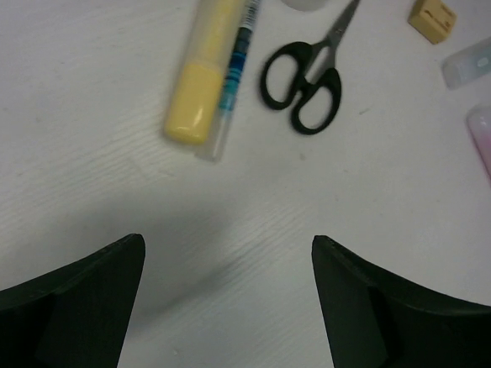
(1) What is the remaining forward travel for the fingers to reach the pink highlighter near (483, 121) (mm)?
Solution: Roughly 141mm.
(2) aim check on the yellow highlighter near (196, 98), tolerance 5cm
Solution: Yes
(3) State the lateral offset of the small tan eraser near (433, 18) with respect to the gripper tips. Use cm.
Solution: Estimate: 14.9cm right.
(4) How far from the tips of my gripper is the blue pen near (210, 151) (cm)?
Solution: roughly 6.6cm
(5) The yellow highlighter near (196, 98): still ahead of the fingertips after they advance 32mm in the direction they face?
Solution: Yes
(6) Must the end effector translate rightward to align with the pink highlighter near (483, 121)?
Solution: Yes
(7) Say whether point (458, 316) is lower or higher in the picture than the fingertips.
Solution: In the picture, point (458, 316) appears lower than the fingertips.
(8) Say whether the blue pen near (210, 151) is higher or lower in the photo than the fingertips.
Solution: The blue pen near (210, 151) is higher in the photo.
